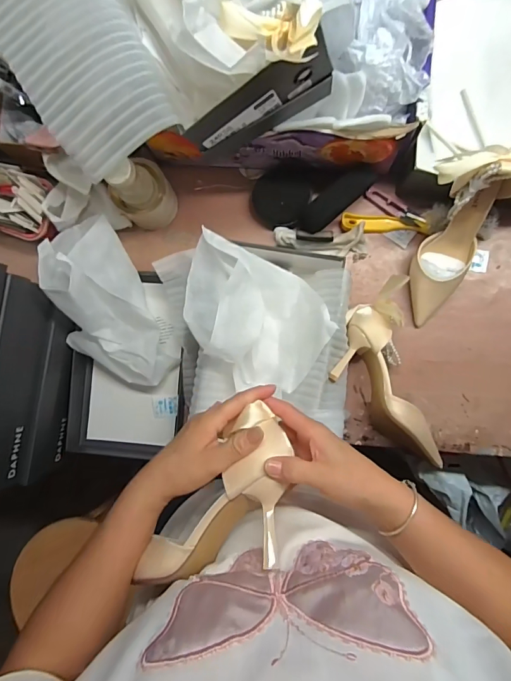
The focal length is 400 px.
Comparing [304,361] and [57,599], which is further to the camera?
[304,361]

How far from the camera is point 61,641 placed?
0.336m

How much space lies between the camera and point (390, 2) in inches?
18.99

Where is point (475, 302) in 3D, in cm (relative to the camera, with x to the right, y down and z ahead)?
(34.5, -5.9, 62.5)

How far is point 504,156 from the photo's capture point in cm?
45.7

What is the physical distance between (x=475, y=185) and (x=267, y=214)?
29.1 cm

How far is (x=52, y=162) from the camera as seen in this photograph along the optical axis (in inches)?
23.29

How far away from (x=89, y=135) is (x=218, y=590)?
0.500 meters

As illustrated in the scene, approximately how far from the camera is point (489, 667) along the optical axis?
0.235m

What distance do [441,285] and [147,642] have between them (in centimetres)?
55.7

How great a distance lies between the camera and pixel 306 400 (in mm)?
568

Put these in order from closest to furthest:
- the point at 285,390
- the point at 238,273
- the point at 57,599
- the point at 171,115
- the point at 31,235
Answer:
the point at 57,599
the point at 171,115
the point at 238,273
the point at 285,390
the point at 31,235

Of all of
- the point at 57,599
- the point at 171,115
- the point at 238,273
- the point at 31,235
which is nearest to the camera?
the point at 57,599

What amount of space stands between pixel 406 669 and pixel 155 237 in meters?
0.643

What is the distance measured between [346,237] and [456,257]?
0.167 m

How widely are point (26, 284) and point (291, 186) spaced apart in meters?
0.405

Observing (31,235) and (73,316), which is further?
(31,235)

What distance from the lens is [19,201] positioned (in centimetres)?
61.9

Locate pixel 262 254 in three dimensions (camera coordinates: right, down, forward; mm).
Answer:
(11, -141, 652)

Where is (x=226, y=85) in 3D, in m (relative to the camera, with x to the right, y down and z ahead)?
(-0.032, -0.282, 0.441)

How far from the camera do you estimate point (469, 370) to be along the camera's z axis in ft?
2.044

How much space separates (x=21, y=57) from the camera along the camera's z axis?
0.462 metres

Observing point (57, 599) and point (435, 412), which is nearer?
point (57, 599)
